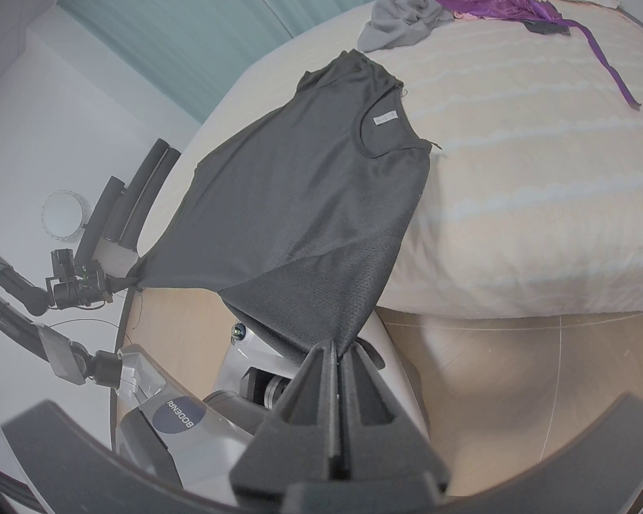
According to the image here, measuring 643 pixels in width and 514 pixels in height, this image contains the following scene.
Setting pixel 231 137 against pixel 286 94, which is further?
pixel 231 137

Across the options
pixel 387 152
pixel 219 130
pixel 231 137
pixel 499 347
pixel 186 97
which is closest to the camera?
pixel 387 152

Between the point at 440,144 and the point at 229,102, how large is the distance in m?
1.065

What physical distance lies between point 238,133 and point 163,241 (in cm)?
35.6

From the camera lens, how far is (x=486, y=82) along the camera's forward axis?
0.563ft

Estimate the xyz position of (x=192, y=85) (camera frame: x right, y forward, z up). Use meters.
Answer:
(-1.396, 1.560, 1.742)

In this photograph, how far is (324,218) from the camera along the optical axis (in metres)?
0.220

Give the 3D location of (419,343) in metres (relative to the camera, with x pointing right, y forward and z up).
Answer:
(0.252, 0.499, -0.230)

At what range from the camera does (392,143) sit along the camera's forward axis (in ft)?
0.673

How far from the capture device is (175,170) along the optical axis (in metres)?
0.821

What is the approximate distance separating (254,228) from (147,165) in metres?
2.385

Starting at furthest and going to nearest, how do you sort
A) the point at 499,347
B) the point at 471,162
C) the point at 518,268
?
the point at 499,347
the point at 471,162
the point at 518,268

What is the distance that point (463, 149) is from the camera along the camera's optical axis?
0.170 metres

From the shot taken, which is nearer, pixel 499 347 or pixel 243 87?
pixel 499 347

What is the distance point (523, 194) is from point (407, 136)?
5.33 inches

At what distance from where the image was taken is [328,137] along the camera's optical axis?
263mm

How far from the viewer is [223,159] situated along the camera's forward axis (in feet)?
1.486

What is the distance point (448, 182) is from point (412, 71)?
0.245 meters

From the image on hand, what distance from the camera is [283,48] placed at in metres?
0.838

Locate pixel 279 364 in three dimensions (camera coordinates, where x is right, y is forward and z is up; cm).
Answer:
(-8.6, 40.5, -22.0)

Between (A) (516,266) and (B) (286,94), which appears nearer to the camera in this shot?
(A) (516,266)

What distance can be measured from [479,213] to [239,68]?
7.429ft

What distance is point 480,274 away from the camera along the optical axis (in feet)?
0.501
